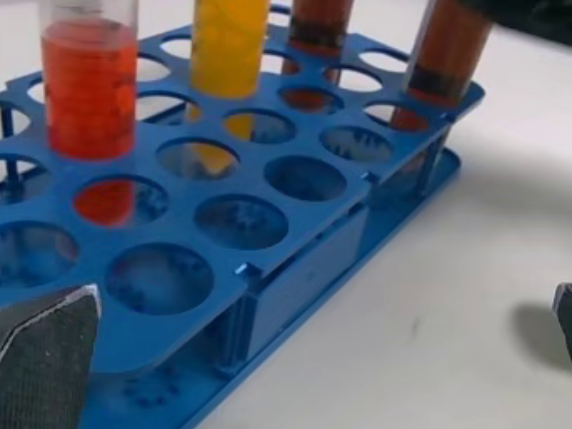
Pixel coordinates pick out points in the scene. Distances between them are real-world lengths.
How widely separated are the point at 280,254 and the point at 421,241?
0.110m

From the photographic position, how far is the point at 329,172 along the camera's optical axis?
22.9cm

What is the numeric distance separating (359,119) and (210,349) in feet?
0.370

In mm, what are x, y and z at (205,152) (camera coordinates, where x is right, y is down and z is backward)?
(-28, -21, -231)

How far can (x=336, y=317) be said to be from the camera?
23.1 centimetres

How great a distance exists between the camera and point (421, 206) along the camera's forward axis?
11.59 inches

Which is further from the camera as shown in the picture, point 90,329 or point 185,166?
point 185,166

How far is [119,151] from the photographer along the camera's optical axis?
0.694 ft

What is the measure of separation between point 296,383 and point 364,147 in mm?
97

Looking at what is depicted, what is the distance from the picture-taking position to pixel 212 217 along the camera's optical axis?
20.2cm

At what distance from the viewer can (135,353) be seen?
0.146 metres

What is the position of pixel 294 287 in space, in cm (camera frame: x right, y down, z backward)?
(0.2, 2.3, -20.6)

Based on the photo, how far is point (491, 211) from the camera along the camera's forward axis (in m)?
0.307

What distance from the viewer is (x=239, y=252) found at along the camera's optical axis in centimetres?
18.0

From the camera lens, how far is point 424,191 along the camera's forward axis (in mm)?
299

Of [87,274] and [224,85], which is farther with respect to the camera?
[224,85]

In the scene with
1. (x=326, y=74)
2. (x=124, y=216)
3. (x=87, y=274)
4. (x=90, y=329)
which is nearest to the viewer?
(x=90, y=329)

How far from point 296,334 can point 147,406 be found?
2.31 inches

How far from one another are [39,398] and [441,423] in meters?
0.150

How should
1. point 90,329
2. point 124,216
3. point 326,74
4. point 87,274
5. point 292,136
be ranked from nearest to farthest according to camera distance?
point 90,329 < point 87,274 < point 124,216 < point 292,136 < point 326,74

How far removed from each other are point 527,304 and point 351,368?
83 mm

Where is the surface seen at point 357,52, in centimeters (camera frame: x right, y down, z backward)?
(3.4, -7.7, -32.0)
